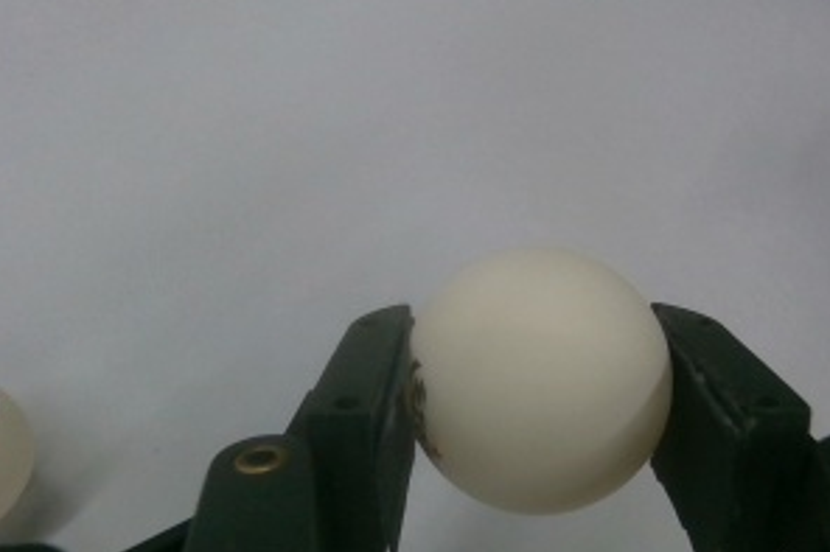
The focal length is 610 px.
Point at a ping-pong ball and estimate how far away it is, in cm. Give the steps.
Location: (539, 346)
Edges: (416, 381), (668, 381)
Size in the image = 668 - 416 = 252 px
Physical size ~ 3.1 cm
Depth = focal length * physical size / size in the image = 610 * 3.1 / 252 = 7.5 cm
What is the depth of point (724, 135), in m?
0.269
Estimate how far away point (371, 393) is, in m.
0.067
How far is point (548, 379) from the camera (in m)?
0.070
